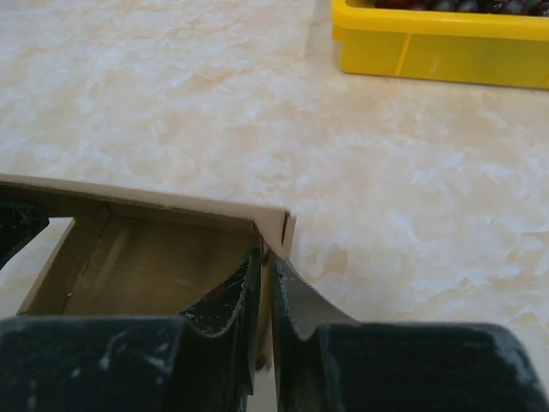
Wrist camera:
Please verify whether the lens is less than 500 millimetres from the surface at [49, 63]. Write 1 for yes and 0 for no. -> 1
Which is nearer to the camera, would you say: the surface at [480, 26] or the surface at [368, 91]? Tell me briefly. -> The surface at [480, 26] is closer to the camera.
Pick the nearer of the surface at [319, 192] and the surface at [257, 18]. Tell me briefly. -> Pretty sure it's the surface at [319, 192].
distance from camera to the surface at [440, 318]? Tell me briefly. -> The surface at [440, 318] sits about 192 millimetres away.
